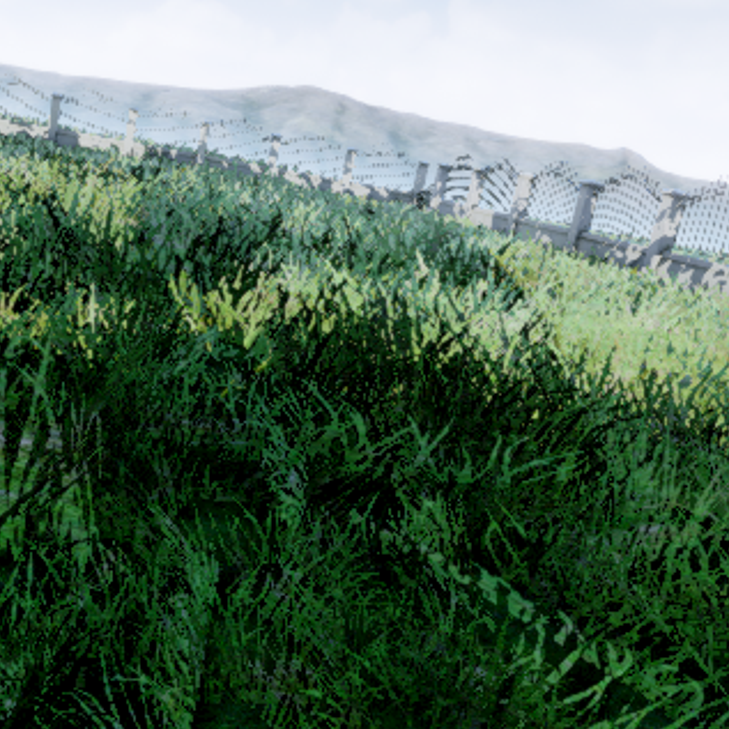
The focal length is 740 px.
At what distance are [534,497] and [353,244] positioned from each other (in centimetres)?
618

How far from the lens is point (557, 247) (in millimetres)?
21169

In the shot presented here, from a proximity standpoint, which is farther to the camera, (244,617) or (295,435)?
(295,435)

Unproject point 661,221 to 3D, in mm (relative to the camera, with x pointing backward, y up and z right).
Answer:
(-17677, 3325, 6429)

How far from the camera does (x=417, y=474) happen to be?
368 centimetres

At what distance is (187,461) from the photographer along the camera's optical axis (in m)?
3.50

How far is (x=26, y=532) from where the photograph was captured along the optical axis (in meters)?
2.65

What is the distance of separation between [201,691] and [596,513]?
71.9 inches

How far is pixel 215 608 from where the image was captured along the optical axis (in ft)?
8.42

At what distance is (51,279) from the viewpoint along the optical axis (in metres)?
5.58

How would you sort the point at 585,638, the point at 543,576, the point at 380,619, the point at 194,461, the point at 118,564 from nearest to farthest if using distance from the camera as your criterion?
the point at 118,564, the point at 380,619, the point at 585,638, the point at 543,576, the point at 194,461

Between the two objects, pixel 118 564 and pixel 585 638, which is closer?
pixel 118 564

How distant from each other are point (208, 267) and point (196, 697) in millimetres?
5262

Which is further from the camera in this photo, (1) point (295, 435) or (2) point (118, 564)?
(1) point (295, 435)

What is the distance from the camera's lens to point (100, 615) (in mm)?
2275

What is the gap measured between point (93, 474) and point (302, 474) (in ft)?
3.45

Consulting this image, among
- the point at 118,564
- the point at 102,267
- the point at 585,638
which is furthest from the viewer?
the point at 102,267

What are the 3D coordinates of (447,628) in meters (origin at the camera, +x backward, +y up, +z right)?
(-2.65, -0.85, 0.24)

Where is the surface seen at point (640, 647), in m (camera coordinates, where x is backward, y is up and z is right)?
(-3.10, -1.01, 0.97)

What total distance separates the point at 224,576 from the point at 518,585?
124 cm

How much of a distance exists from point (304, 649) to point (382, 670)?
0.28m

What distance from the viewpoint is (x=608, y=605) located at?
3.34 metres

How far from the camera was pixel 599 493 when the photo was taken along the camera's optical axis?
3623mm
